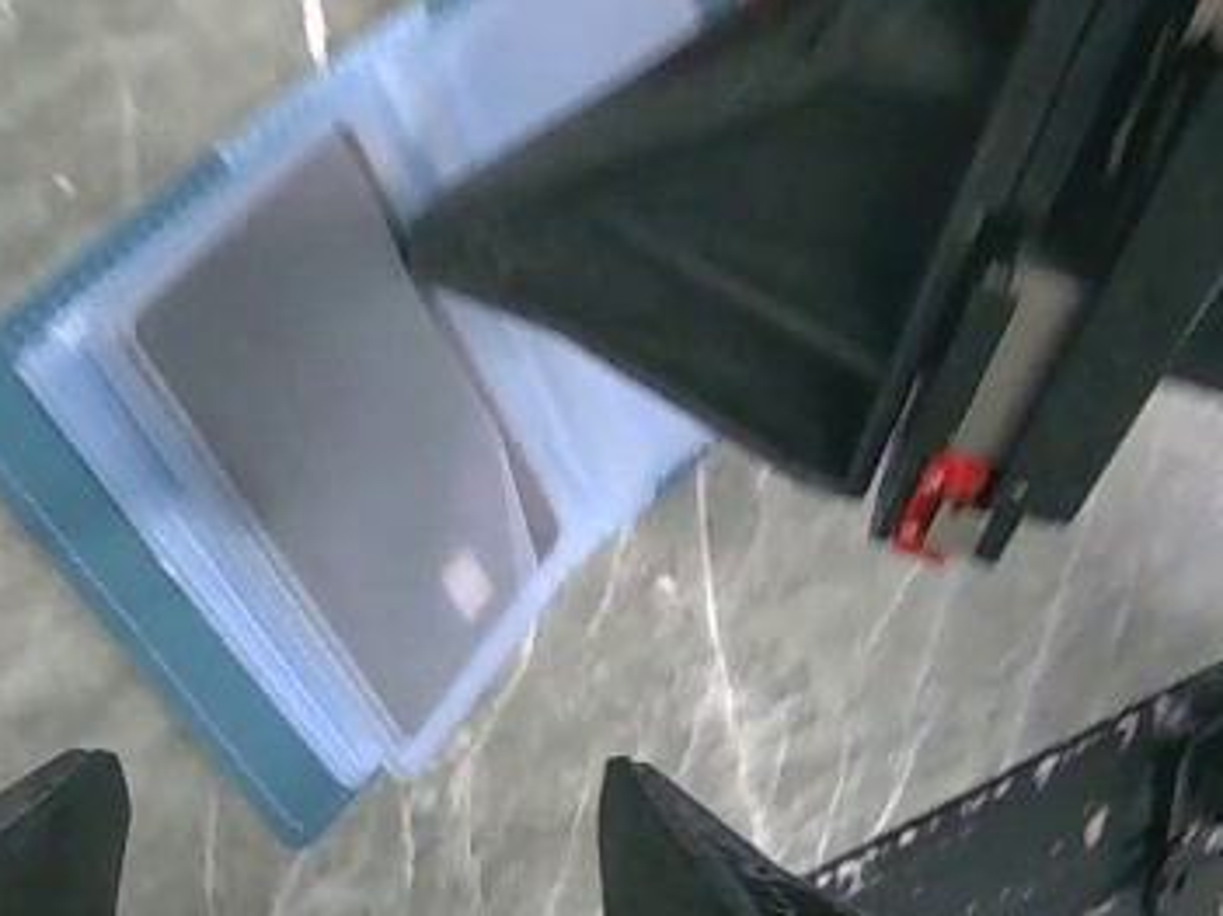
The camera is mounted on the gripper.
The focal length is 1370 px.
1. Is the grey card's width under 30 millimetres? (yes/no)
No.
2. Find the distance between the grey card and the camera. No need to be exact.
It's about 226 millimetres away.
